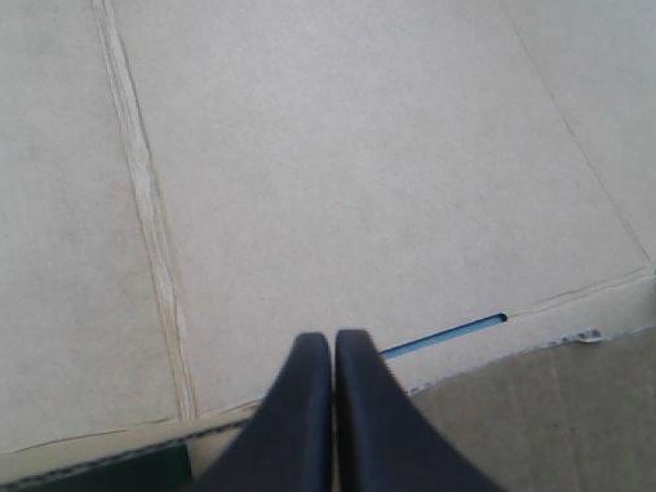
Find the real distance, not the image one, between point (240,122) and point (45,286). A rough figure will do. Tell me briefly.
=> Best guess: 9 cm.
How far off is point (266,4) from whoever took this picture? A rough figure will do. Tell me briefly.
=> The depth is 27 cm.
Checking: how far is point (205,284) from my camera right now? A rough figure will do. Tell me briefly.
=> 23 cm or so.
Point (266,4) is how far from point (437,34)? A rough figure will do. Tell me briefly.
=> They're about 7 cm apart.
Am I right that point (421,32) is closer to the camera than point (45,286), or not?
=> No.
Can you tell how far point (437,34) is from the camera? A rough figure will do. Tell me briefly.
=> Roughly 27 cm.
Tell me the distance between point (205,284) and point (229,155). A rough figure will do. Tell me briefly.
=> Around 5 cm.
What distance separates point (229,155) from the camera? A rough figure will do. Tell me briefly.
=> The depth is 25 cm.
